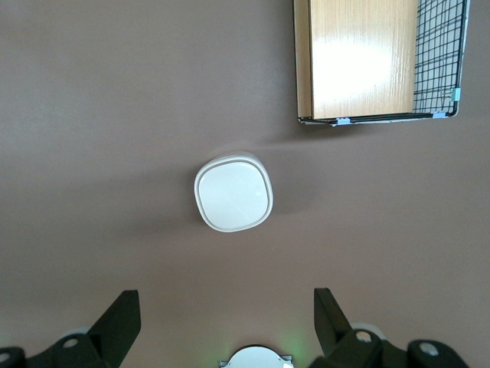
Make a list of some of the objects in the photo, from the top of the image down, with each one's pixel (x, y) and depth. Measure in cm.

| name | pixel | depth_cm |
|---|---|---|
| black wire basket | [442, 24] | 40.5 |
| light wooden box | [357, 60] | 46.5 |
| white plastic container | [233, 192] | 51.8 |

